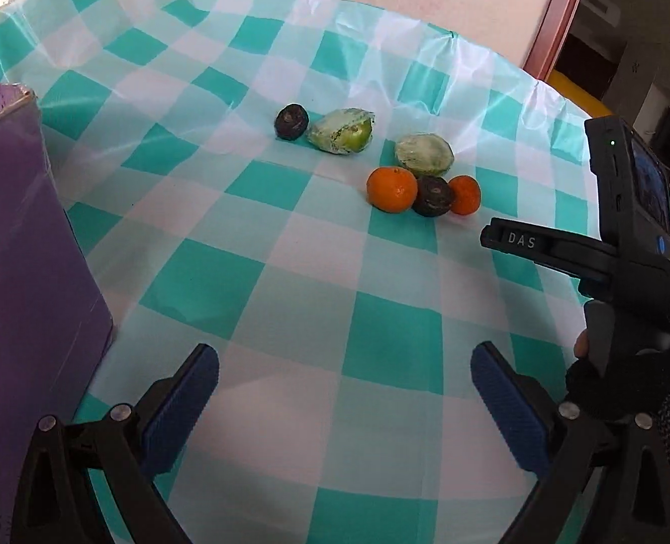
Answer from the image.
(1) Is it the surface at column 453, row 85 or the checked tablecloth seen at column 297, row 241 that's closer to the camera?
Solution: Looks like the checked tablecloth seen at column 297, row 241.
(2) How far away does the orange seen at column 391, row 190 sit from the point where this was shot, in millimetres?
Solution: Around 233 millimetres.
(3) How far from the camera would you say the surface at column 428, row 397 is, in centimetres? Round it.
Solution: The surface at column 428, row 397 sits about 15 centimetres away.
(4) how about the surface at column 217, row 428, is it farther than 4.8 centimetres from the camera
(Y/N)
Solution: Y.
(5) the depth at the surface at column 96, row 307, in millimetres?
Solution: Somewhere near 108 millimetres.
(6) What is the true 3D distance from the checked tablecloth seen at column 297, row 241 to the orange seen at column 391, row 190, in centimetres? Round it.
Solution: About 9 centimetres, straight-line.
